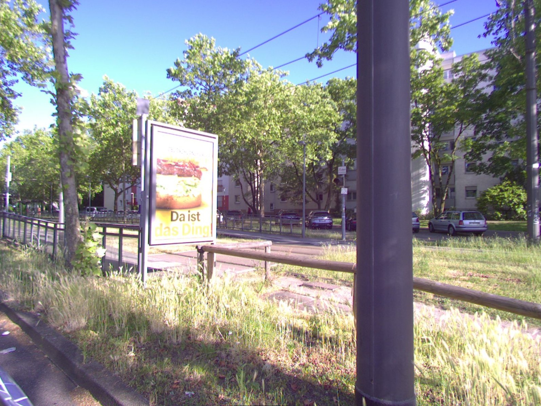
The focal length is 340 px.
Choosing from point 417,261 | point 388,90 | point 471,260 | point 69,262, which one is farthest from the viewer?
point 471,260

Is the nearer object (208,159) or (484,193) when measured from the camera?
(208,159)

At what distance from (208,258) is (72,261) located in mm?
3397

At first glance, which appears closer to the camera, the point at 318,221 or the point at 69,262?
the point at 69,262

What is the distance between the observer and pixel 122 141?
30.7 metres

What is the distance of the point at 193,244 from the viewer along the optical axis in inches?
232

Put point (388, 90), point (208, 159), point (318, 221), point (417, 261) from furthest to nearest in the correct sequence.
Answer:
point (318, 221), point (417, 261), point (208, 159), point (388, 90)

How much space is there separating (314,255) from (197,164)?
218 inches

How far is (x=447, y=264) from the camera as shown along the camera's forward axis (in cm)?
846

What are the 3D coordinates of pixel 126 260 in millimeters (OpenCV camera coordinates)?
(-3898, 1501, 9037)

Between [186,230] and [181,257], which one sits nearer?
[186,230]

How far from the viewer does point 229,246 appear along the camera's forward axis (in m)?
5.19

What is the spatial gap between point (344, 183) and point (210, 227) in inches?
1680

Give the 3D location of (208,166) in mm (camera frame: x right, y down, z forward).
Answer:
(-1139, -639, 6157)

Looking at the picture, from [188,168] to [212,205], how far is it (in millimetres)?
810

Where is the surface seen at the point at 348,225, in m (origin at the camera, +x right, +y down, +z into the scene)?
(5.78, 1.64, 25.23)

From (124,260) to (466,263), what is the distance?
8.93 meters

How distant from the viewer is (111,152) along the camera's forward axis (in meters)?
37.0

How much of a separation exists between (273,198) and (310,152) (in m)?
21.6

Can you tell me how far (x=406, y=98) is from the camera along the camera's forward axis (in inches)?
76.6

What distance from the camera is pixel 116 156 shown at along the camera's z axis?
3542cm

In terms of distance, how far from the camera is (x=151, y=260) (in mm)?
9358

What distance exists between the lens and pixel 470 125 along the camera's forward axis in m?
32.6
